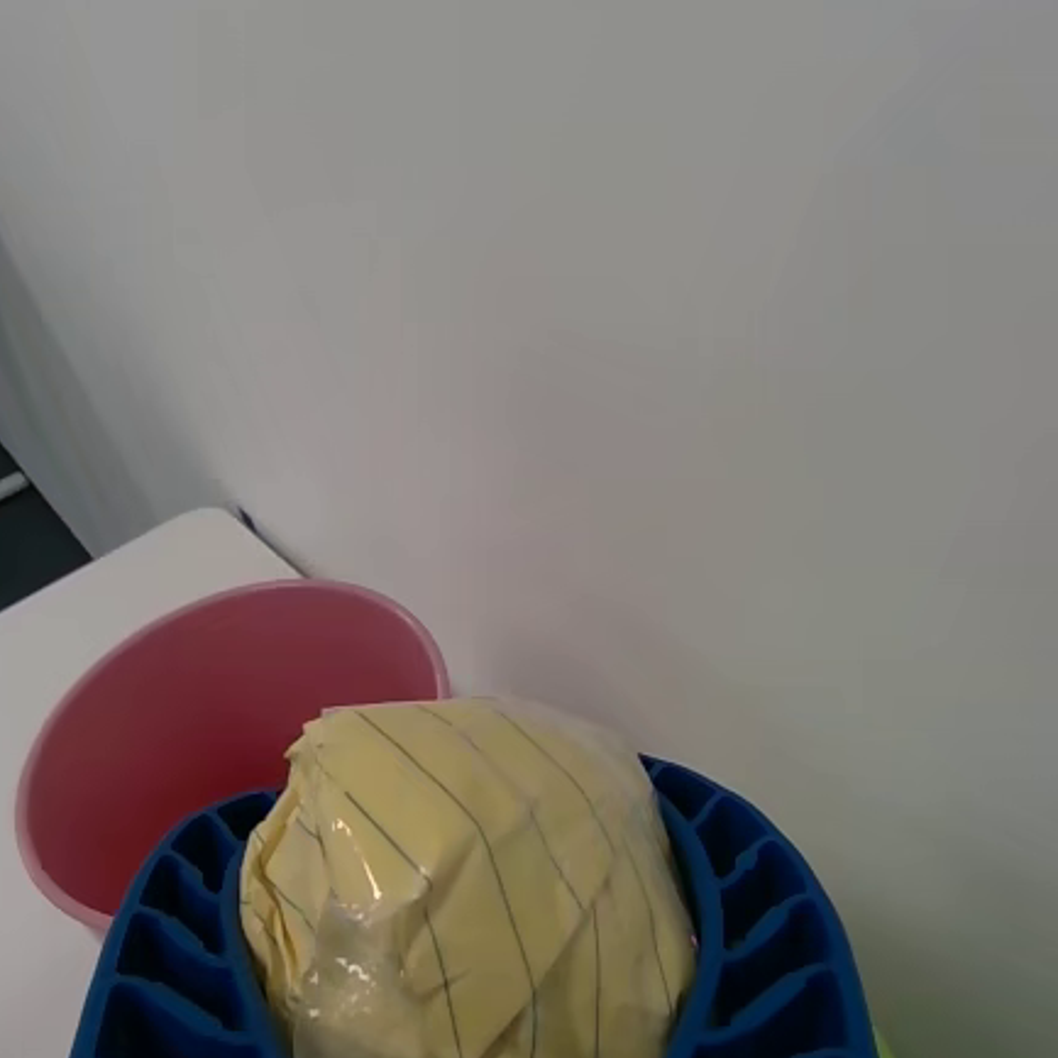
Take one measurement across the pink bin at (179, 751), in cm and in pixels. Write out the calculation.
Real size ≈ 16.7 cm
Edge pixels: (20, 848), (386, 599)
Size in pixels = √((386 − 20)² + (848 − 599)²) = 443 px
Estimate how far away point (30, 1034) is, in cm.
51.9
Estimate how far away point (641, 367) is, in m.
0.36
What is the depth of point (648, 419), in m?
0.37
